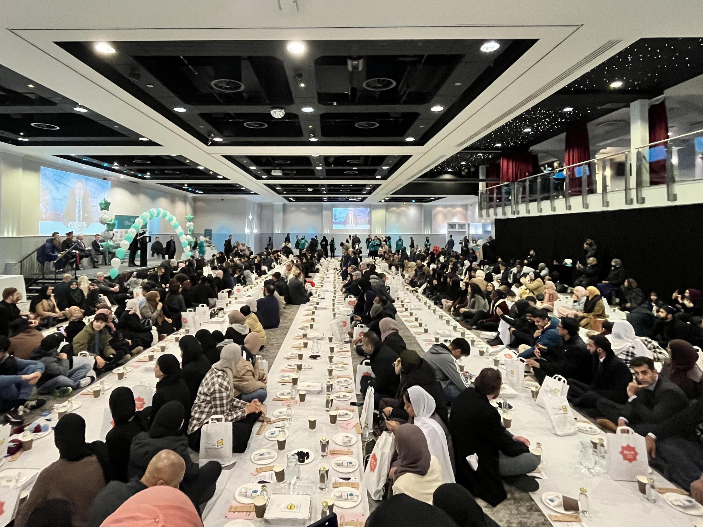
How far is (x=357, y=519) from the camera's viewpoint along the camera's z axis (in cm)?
251

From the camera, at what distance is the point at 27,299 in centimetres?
1068

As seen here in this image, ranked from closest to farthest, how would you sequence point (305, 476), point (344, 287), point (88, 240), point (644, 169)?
point (305, 476) < point (644, 169) < point (344, 287) < point (88, 240)

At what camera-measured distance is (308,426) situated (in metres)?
3.86

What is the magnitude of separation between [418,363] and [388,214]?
2883 centimetres

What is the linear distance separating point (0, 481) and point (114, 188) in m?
17.0

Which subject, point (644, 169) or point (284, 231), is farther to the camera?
point (284, 231)

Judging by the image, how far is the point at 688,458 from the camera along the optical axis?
3147 mm

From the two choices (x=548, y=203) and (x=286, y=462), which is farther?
(x=548, y=203)

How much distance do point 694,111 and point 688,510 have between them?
1211 cm

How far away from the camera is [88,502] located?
2164 millimetres

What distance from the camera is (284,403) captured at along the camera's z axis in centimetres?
440

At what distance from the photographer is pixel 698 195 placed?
8296 mm

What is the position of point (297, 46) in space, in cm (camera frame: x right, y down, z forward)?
(-68, -264, 507)

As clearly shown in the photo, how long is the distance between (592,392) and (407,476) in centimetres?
300

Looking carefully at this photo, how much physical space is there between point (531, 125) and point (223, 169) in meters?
9.83

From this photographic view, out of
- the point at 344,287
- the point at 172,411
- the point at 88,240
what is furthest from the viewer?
the point at 88,240

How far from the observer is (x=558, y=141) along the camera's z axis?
16047 millimetres

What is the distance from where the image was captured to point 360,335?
6602mm

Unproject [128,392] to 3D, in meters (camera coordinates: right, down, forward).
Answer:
(-1.47, 0.85, 2.65)

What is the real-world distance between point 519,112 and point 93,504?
875cm

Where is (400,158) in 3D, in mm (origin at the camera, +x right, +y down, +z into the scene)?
(1488, -3273, 13268)

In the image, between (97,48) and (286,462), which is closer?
(286,462)
